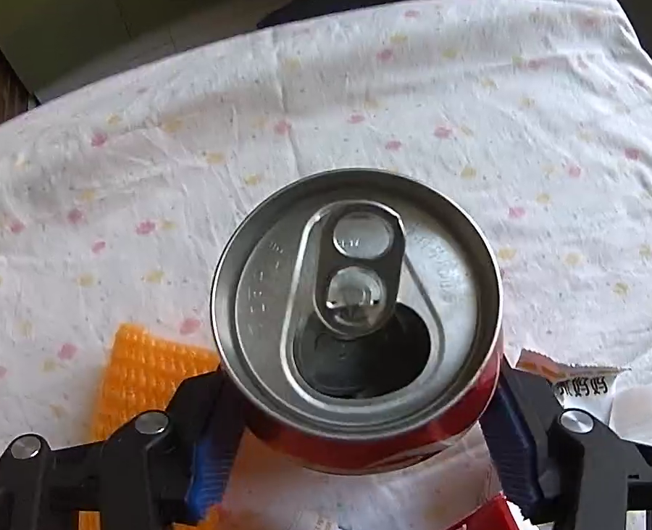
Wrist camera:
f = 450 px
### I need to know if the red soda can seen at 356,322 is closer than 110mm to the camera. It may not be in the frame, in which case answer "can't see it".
yep

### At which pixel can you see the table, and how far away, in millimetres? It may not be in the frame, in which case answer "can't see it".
433,112, 234mm

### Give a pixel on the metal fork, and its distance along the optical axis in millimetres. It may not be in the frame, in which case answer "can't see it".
can't see it

